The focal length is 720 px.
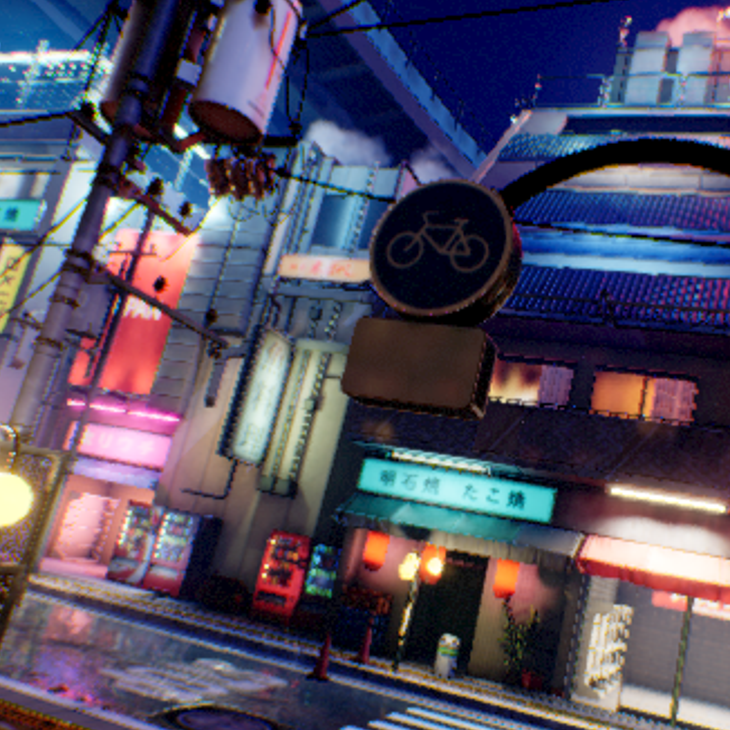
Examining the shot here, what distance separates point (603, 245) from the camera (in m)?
17.2

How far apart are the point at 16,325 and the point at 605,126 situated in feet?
60.8

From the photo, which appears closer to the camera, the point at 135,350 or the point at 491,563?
the point at 491,563

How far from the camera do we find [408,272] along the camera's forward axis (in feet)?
8.72

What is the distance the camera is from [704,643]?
17026mm

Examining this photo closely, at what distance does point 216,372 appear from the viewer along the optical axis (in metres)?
20.9

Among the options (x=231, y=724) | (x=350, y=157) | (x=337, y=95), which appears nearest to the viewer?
(x=231, y=724)

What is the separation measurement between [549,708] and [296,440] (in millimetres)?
9866

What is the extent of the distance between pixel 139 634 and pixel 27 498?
1015 centimetres

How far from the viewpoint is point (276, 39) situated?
8.43 meters

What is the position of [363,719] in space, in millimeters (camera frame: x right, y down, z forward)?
(25, 4862, 9572)

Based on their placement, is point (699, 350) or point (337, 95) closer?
point (699, 350)

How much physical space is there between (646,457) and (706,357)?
2953 mm

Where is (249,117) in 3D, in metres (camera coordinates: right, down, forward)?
(-1.11, -2.56, 8.17)

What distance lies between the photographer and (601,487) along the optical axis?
13531mm

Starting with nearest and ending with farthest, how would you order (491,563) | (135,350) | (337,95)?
(491,563) < (135,350) < (337,95)

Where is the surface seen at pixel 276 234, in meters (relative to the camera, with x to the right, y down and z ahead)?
(-2.24, -3.59, 21.35)

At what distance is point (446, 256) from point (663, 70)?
79.8ft

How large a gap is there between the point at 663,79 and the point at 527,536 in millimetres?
17039

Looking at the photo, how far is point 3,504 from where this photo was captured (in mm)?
4102

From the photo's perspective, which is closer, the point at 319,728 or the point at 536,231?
the point at 319,728

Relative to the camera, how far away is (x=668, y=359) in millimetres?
14151

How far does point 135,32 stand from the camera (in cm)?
892
